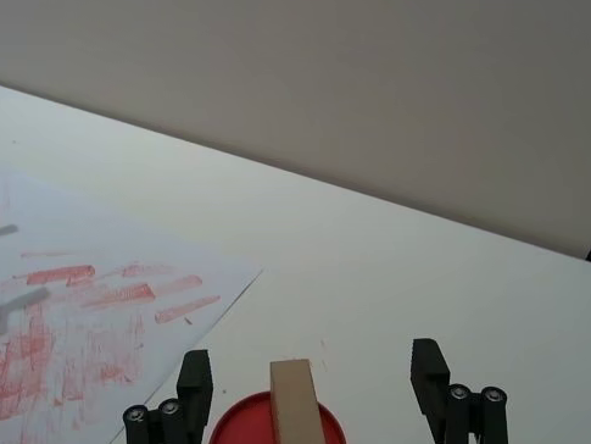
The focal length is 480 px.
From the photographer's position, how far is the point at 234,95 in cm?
44.7

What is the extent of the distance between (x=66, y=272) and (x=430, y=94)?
296mm

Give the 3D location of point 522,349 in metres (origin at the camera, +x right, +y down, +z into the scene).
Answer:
(0.136, 0.077, 0.282)

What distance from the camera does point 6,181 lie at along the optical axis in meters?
0.402

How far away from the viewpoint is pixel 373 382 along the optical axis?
0.259m

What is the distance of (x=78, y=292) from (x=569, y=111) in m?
0.360

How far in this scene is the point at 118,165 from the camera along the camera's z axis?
0.432 m

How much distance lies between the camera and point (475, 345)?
283 millimetres

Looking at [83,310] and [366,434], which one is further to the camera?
[83,310]

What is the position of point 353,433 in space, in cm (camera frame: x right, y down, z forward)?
(2.9, 10.5, 23.3)

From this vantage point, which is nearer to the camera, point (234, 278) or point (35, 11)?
point (234, 278)

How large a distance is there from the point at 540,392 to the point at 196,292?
0.211m

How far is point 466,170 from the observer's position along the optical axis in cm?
39.2

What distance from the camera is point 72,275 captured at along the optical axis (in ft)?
1.028

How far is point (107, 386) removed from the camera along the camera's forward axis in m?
0.247

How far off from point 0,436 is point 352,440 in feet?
0.548

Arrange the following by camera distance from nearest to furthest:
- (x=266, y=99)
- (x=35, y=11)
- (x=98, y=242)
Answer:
(x=98, y=242), (x=266, y=99), (x=35, y=11)

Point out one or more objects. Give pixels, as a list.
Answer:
- stamp (294, 406)
